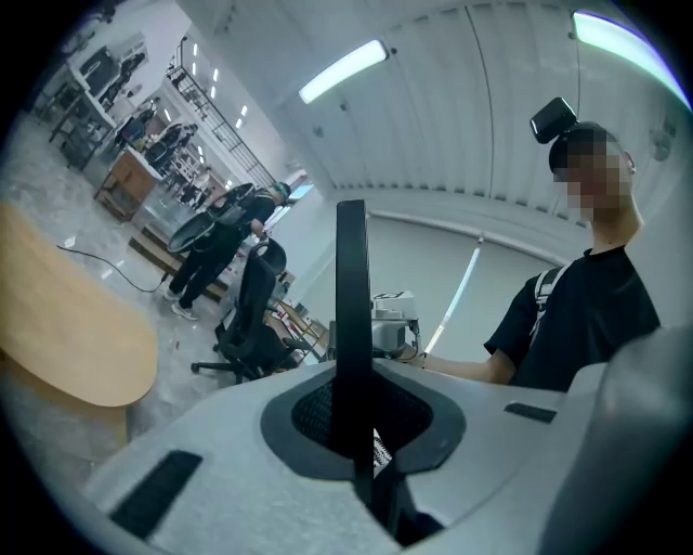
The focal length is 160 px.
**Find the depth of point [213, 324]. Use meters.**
1.42 meters

